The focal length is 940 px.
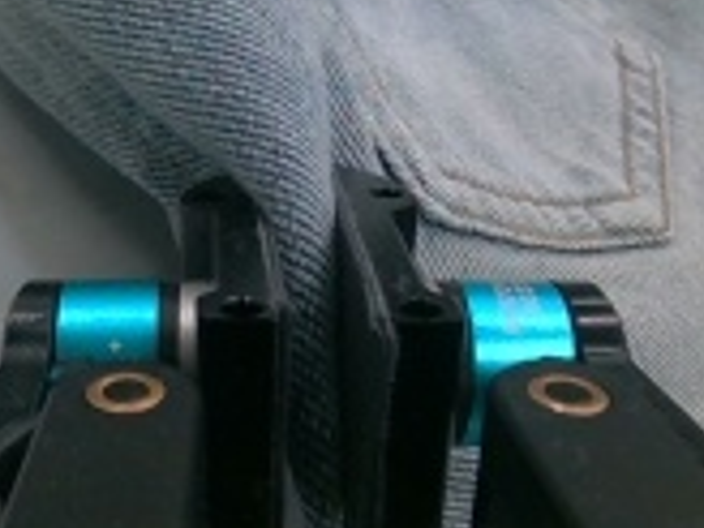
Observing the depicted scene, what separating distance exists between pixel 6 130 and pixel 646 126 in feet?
0.382

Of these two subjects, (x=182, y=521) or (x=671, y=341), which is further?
(x=671, y=341)

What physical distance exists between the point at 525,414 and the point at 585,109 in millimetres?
116

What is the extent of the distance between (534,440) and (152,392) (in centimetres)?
2.9

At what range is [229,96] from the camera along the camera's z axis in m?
0.095

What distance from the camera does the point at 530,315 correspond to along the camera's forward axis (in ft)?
0.293

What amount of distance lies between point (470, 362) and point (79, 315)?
0.036 meters

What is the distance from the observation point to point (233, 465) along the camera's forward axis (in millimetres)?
83

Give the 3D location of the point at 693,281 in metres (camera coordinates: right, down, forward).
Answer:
(0.056, 0.003, 0.166)

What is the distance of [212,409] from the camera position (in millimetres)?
81

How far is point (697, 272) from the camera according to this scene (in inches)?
6.60

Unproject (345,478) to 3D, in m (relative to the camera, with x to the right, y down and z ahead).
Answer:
(-0.001, 0.021, 0.092)

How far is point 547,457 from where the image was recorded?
0.069 meters

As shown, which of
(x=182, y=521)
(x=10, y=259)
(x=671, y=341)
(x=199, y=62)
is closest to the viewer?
(x=182, y=521)

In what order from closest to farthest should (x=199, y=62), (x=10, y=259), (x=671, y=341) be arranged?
(x=199, y=62) → (x=10, y=259) → (x=671, y=341)

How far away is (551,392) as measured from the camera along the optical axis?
0.256 ft

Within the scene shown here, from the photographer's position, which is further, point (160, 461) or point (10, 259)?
point (10, 259)

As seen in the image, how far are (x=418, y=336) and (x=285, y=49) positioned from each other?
3.8 cm

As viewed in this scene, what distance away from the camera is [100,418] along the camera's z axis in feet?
0.224

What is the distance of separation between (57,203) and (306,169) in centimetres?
6.1

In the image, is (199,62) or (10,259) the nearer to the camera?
(199,62)

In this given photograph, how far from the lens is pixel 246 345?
0.264 feet

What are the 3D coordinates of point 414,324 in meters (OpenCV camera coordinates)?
(0.005, 0.005, 0.081)
